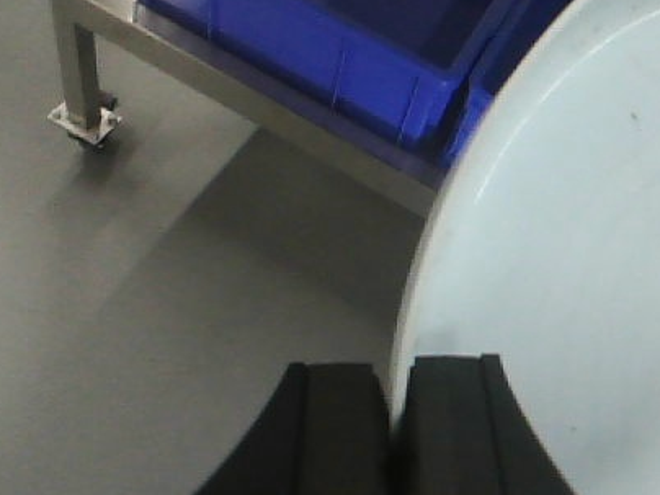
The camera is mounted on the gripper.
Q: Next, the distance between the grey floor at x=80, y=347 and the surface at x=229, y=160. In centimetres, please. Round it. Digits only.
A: 42
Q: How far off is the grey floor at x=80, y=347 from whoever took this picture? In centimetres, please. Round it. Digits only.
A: 119
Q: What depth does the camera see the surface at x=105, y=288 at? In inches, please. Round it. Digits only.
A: 49
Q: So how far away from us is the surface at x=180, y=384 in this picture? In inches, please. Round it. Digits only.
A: 47
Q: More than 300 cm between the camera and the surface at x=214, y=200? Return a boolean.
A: False
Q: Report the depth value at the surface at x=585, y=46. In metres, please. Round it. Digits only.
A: 0.14
